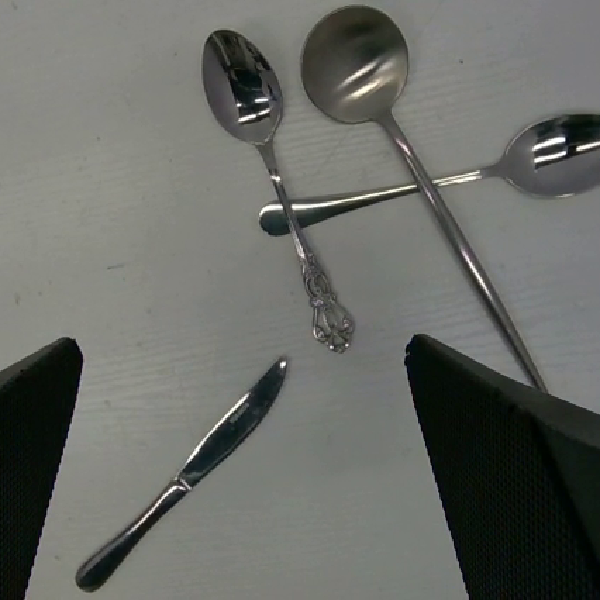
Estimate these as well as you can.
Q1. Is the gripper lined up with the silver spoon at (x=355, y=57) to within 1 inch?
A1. No.

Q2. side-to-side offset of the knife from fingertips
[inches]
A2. 0.4 inches left, approximately.

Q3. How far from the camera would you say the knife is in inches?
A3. 11.8 inches.

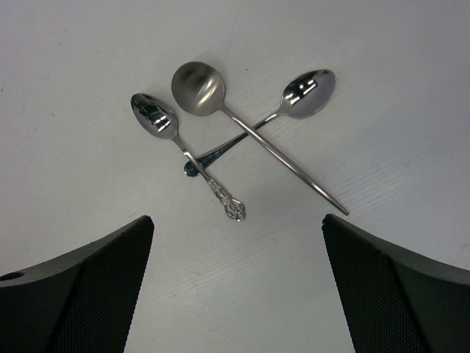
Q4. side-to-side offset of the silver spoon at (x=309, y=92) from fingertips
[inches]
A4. 2.4 inches right, approximately.

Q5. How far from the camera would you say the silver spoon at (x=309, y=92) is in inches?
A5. 9.9 inches.

